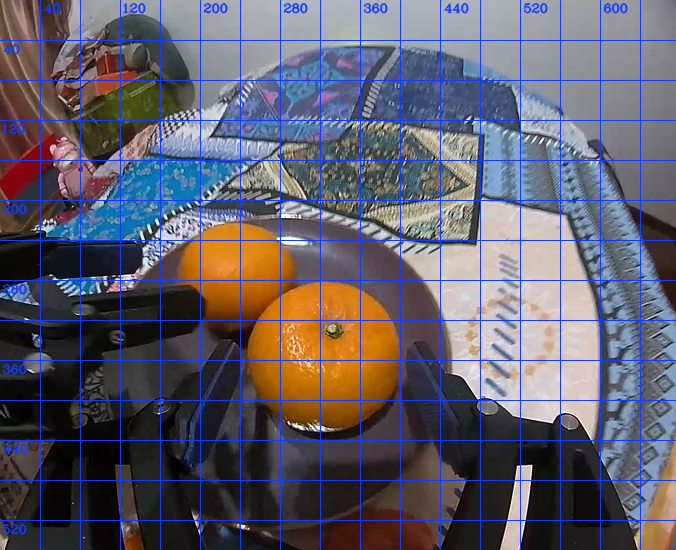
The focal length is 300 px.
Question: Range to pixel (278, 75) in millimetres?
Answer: 406 millimeters.

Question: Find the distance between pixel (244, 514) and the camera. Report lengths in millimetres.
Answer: 96 millimeters.

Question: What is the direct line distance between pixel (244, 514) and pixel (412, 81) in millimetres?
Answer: 502 millimeters.

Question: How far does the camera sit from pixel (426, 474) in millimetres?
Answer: 117 millimeters.

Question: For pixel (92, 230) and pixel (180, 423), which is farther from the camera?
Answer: Pixel (92, 230).

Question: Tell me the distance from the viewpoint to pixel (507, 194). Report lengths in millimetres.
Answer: 256 millimeters.

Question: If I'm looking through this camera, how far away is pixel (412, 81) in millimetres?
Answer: 373 millimeters.

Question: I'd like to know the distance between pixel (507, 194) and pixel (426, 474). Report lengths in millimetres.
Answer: 253 millimeters.

